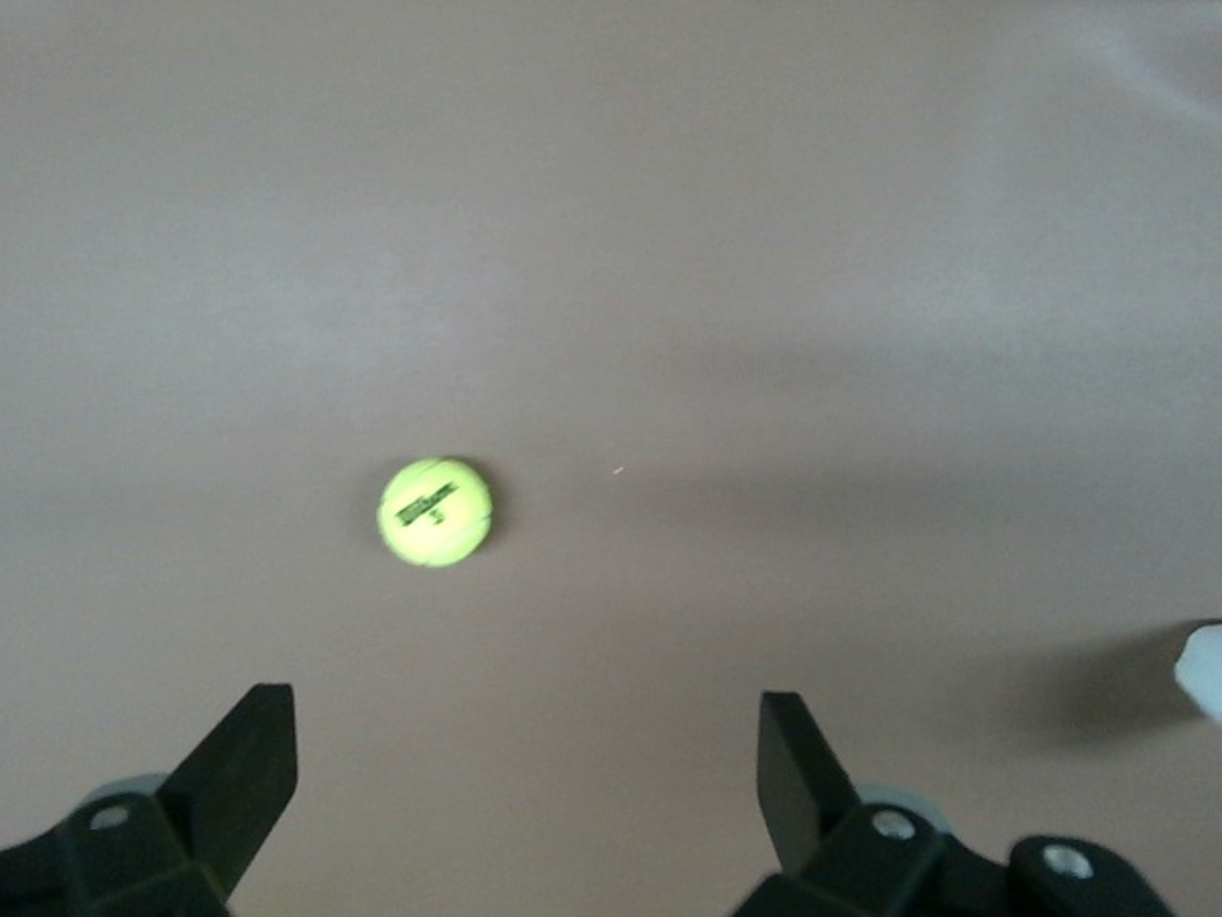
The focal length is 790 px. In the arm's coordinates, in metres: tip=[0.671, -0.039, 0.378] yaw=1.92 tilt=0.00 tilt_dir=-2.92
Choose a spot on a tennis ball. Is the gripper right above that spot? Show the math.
Tennis ball: pixel (434, 511)
Where the gripper would land: (563, 482)
Gap right in the picture ≈ -0.079 m
Gap up in the picture ≈ -0.009 m
Picture right, in the arm's axes = (cos(yaw), sin(yaw)) = (cos(1.92), sin(1.92)) = (-0.342, 0.940)
Picture up, in the arm's axes = (-sin(yaw), cos(yaw)) = (-0.940, -0.342)
Move = gap right · picture right + gap up · picture up = -0.079 · (-0.342, 0.940) + (-0.009) · (-0.940, -0.342) = (0.035, -0.071) m
New position = tip + move = (0.671, -0.039) + (0.035, -0.071) = (0.706, -0.110) m
Length of the move = √(0.035² + (-0.071)²) = 0.079 m
Lined up (within 0.02 m)? 0.079 ≥ 0.02, so no
